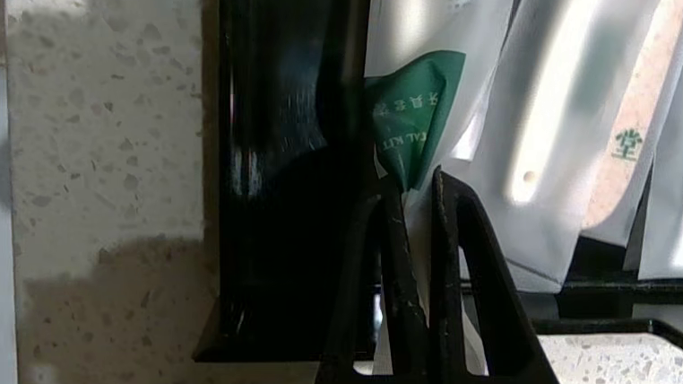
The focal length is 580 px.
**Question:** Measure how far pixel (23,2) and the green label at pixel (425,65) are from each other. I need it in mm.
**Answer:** 116 mm

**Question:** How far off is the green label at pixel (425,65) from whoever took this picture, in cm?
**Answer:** 14.8 cm

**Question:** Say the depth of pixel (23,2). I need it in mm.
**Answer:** 172 mm

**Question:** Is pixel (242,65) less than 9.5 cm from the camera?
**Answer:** no

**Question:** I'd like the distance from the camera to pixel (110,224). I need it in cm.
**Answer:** 18.1 cm

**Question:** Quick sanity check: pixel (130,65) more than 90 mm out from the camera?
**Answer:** yes

